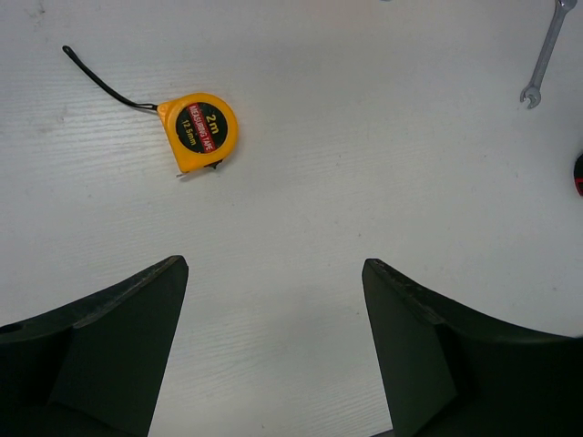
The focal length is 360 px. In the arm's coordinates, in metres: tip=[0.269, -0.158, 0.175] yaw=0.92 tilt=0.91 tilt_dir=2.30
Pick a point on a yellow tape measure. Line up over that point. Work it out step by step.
Yellow tape measure: pixel (199, 130)
Going straight down, the gripper lands at: (237, 245)
Gap right in the picture ≈ -0.033 m
Gap up in the picture ≈ 0.091 m
Picture right, in the arm's axes = (cos(yaw), sin(yaw)) = (cos(0.92), sin(0.92)) = (0.606, 0.796)
Picture up, in the arm's axes = (-sin(yaw), cos(yaw)) = (-0.796, 0.606)
Move = gap right × picture right + gap up × picture up = -0.033 × (0.606, 0.796) + 0.091 × (-0.796, 0.606) = (-0.092, 0.029) m
Target = tip + move = (0.269, -0.158) + (-0.092, 0.029) = (0.177, -0.129) m
Length of the move = √((-0.092)² + 0.029²) = 0.096 m
Lined up before moving (within 0.02 m)? 0.096 ≥ 0.02, so no
